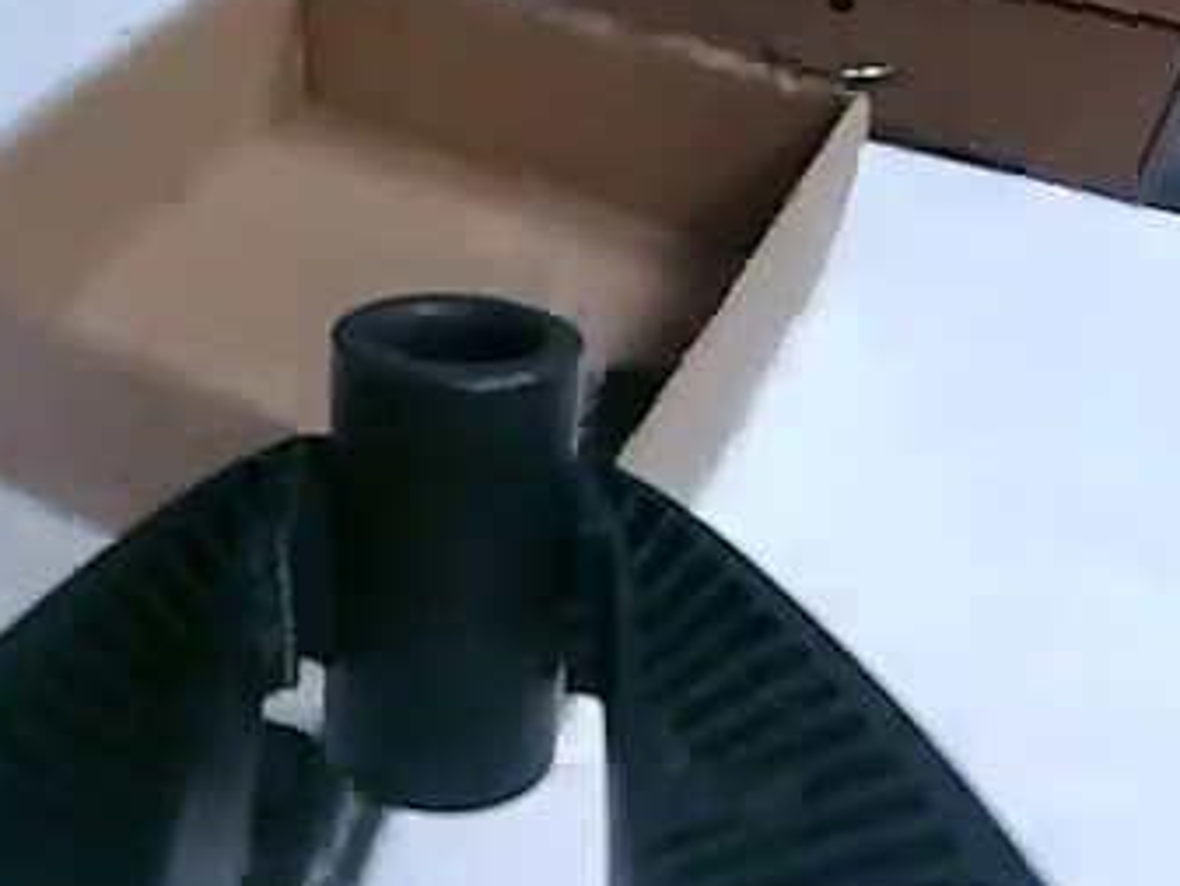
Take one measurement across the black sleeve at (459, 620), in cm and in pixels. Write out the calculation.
Physical size ≈ 4.2 cm
Opposite edges: (458, 811), (463, 296)
Size in the image = √((463 - 458)² + (811 - 296)²) = 515 px
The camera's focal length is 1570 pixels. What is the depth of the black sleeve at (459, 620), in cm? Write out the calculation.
Depth = focal length × physical size / size in the image = 1570 × 4.2 / 515 = 12.8 cm
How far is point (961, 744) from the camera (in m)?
0.288
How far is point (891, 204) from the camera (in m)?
0.417
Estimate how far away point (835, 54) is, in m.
1.291
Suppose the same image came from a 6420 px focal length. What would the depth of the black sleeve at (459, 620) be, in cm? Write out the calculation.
Depth = focal length × physical size / size in the image = 6420 × 4.2 / 515 = 52.4 cm
